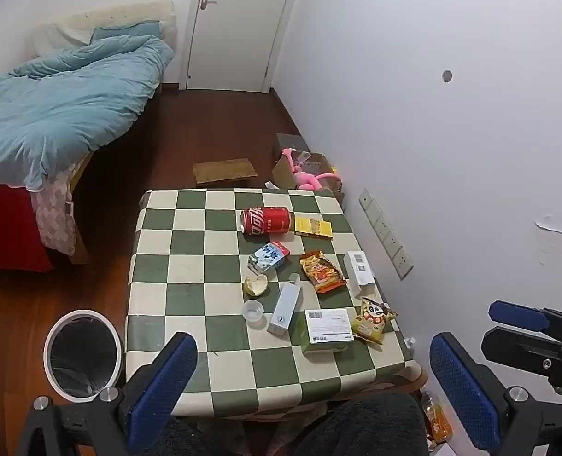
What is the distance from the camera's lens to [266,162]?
177.6 cm

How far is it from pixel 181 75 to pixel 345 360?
111.80 inches

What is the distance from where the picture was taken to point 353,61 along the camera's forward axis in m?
1.29

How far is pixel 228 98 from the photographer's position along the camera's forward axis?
2.48m

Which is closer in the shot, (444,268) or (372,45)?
(444,268)

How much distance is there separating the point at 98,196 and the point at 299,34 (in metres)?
1.99

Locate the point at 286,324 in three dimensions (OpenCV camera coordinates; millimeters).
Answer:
(8, 179, 504)

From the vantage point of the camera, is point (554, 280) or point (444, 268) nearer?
point (554, 280)

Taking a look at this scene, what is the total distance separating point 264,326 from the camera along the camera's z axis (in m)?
0.53

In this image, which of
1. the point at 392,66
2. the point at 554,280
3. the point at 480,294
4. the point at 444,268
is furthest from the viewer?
the point at 392,66

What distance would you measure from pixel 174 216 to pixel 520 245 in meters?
0.91

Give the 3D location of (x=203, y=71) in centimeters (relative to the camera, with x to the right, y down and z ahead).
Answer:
(-79.9, -155.9, 242.6)

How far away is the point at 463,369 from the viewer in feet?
0.26

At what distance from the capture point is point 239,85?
264.2cm

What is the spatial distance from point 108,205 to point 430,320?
1519mm

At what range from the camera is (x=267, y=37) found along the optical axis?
231.1cm

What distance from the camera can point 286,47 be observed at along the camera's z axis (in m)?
2.31

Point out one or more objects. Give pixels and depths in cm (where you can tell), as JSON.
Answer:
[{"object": "white door", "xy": [241, 14]}, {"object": "small checkered table", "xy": [200, 262], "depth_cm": 60.4}, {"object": "bed", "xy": [34, 124]}]
